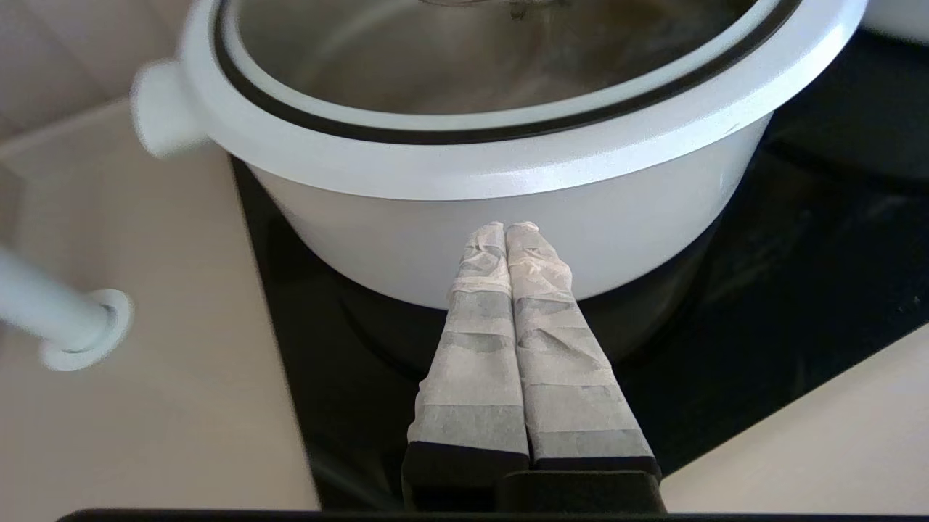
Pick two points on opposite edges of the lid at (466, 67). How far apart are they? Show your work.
Physical span ≈ 21.7 cm
Edges: (224, 67), (724, 67)
Apparent span = 724 - 224 = 500 px
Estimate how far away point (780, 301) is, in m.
0.245
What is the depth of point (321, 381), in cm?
25.9
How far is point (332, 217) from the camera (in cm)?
21.4
